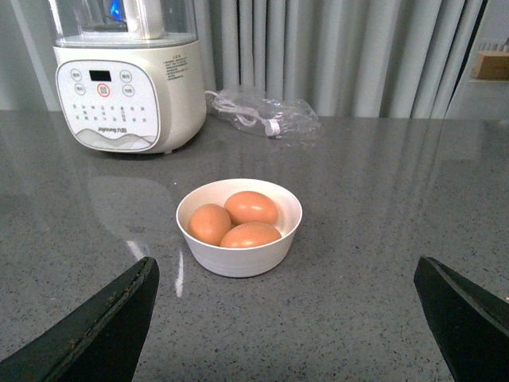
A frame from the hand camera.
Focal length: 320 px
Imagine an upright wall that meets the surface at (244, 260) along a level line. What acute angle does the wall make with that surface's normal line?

About 75°.

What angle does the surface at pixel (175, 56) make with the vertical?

About 4°.

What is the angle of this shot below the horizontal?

About 30°.

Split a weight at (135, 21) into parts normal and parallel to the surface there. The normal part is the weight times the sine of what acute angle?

About 6°.

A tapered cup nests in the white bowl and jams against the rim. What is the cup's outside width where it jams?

About 0.109 m.

